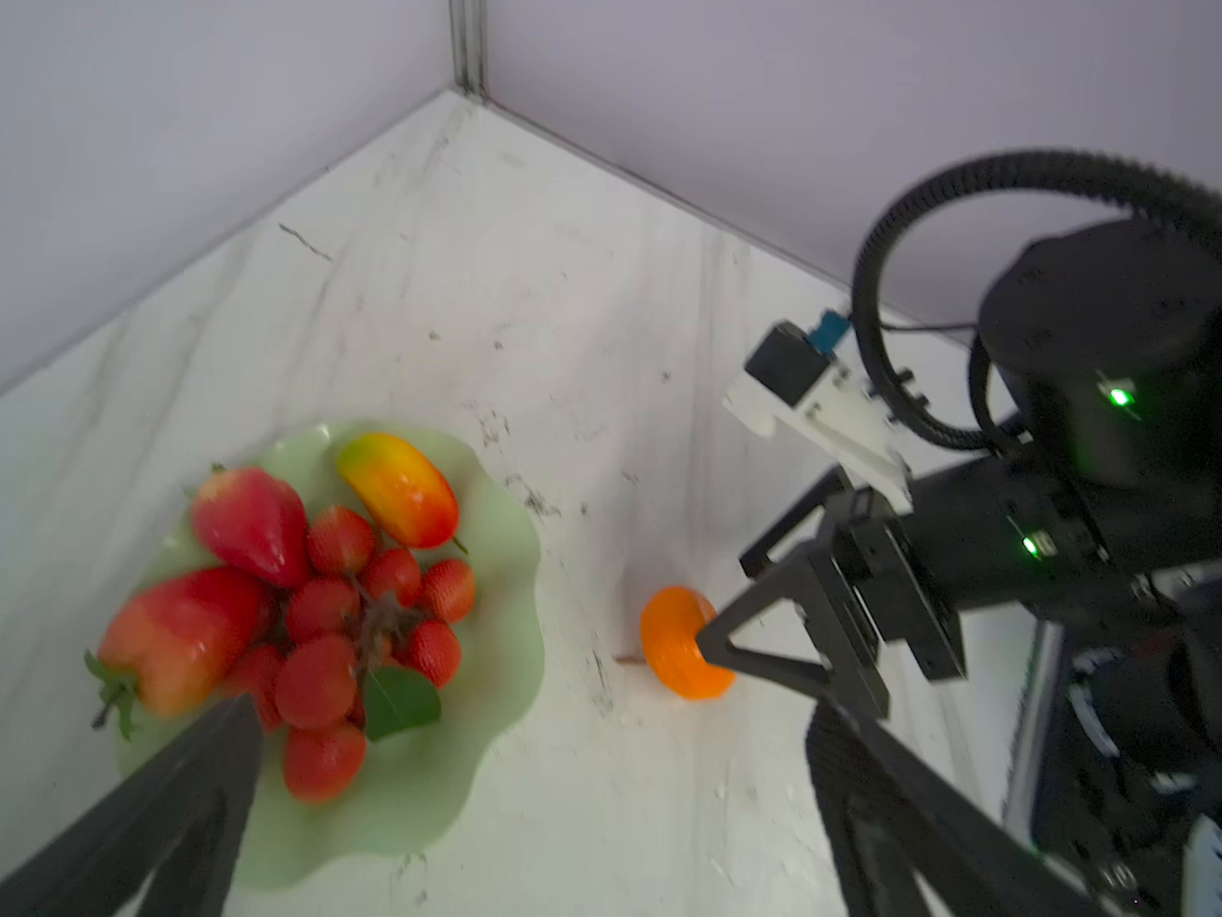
The longest measurement of the red-yellow oblong fruit at pixel column 407, row 496 is around 7.7 cm.
The strawberry at pixel column 248, row 514 is roughly 6.3 cm across.
A gripper closing on the red-yellow oblong fruit at pixel column 407, row 496 needs an opening of about 4.4 cm.
The strawberry at pixel column 248, row 514 and the fruit bowl at pixel column 401, row 802 are 15.8 cm apart.
